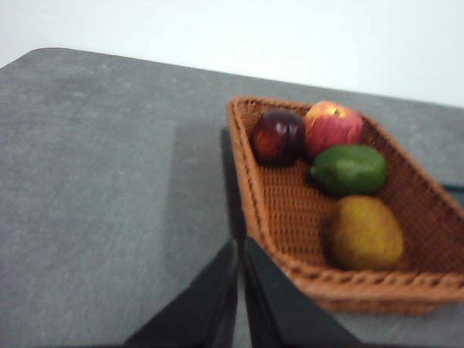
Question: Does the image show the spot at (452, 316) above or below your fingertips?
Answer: The spot at (452, 316) appears below the fingertips in the image.

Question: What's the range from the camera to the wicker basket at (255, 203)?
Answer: In this image, the depth of the wicker basket is roughly 25.2 centimetres.

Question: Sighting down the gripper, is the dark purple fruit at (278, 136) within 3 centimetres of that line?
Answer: no

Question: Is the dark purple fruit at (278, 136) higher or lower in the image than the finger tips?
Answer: In the image, the dark purple fruit at (278, 136) appears higher than the finger tips.

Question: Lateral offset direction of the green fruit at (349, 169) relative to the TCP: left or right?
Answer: With the gripper as reference, the green fruit at (349, 169) sits to the right.

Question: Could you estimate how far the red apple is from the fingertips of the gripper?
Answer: Measured at the fingertips, my distance to the red apple is 29.1 centimetres.

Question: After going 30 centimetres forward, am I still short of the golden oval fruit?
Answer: no

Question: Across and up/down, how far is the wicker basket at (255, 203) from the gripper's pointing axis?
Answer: In the end effector's frame, pointing the fingers straight at the wicker basket at (255, 203) calls for a shift of 0.9 centimetres to the right and 4.3 centimetres down.

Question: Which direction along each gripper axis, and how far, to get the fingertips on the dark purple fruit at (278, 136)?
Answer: In the end effector's own frame, reaching the dark purple fruit at (278, 136) takes a move of 3.8 centimetres to the right, 3.1 centimetres down and 25.7 centimetres forward.

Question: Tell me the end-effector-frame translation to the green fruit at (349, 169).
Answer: Using the gripper's own axes, the move from the fingertips to the green fruit at (349, 169) is 10.7 centimetres to the right, 5.5 centimetres down and 21.9 centimetres forward.

